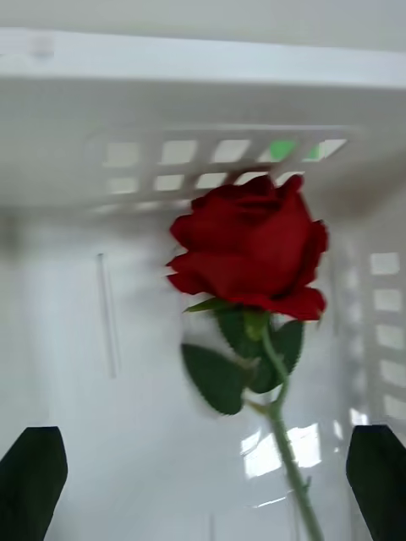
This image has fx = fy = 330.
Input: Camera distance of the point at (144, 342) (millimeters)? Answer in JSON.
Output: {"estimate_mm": 209}
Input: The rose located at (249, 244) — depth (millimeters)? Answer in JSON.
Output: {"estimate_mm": 170}
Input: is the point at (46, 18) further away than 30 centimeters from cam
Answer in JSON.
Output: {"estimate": false}
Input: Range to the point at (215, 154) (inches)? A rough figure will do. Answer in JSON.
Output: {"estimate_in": 6}
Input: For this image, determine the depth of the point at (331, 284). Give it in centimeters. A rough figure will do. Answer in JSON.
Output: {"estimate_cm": 24}
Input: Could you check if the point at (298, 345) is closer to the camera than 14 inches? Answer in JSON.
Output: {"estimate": true}
